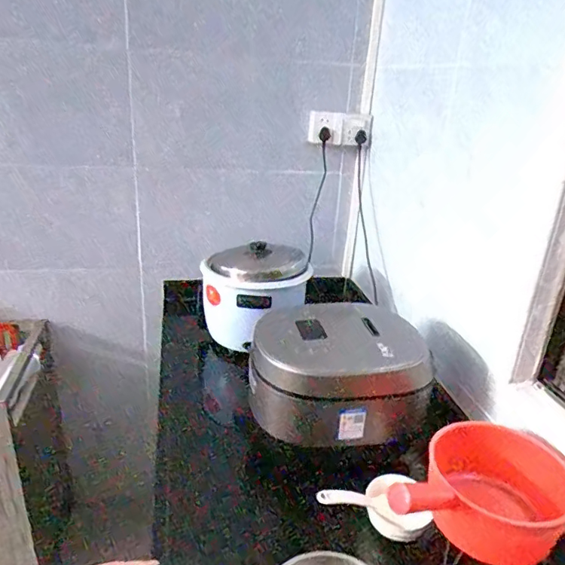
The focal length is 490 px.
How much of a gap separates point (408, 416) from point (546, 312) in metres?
0.290

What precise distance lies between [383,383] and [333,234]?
800 mm

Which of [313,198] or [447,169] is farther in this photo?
[313,198]

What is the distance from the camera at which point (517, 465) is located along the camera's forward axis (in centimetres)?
75.5

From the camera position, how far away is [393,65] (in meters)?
1.287

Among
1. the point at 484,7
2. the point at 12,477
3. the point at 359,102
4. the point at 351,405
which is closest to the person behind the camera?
the point at 351,405

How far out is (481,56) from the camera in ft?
3.024

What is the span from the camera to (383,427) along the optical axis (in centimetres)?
83.0

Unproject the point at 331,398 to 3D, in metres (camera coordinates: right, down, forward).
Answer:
(0.081, 0.193, 0.808)

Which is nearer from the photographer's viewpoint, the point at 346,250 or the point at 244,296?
the point at 244,296

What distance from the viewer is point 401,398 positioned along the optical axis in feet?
2.698

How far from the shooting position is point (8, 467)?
4.098 ft

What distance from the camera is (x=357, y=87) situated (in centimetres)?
146.2

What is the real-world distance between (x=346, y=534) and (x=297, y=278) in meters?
0.585

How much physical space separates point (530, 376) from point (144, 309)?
45.94 inches

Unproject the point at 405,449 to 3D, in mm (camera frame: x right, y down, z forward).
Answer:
(213, 288, 839)

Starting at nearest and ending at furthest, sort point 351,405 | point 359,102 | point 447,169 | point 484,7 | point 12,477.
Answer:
point 351,405 < point 484,7 < point 447,169 < point 12,477 < point 359,102

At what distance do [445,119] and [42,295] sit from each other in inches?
49.30

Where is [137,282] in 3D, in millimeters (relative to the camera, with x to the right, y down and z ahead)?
(-456, -1, 1528)

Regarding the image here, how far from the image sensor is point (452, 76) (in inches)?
40.14

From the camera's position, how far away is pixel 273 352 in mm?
878

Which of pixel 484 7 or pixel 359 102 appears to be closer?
pixel 484 7

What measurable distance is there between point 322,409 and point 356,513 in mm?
175
